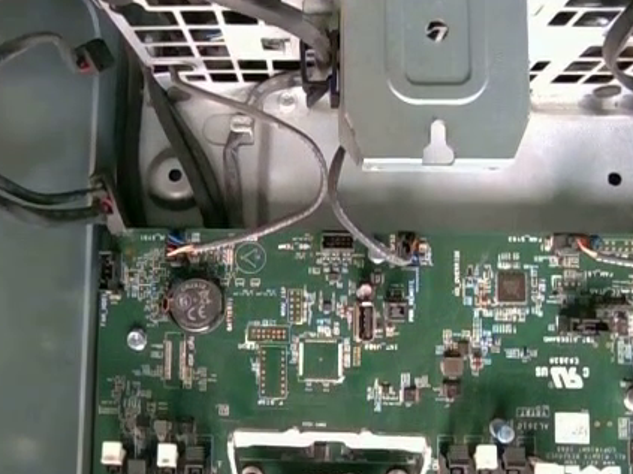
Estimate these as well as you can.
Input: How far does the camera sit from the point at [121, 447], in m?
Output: Somewhere near 0.21 m.
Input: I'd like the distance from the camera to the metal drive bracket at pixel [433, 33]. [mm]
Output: About 158 mm from the camera.
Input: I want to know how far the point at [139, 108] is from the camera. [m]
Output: The depth is 0.26 m.
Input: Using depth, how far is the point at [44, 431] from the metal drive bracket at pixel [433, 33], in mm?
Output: They're about 173 mm apart.
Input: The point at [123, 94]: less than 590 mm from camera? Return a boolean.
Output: true
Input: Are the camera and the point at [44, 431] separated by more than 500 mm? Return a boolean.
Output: false
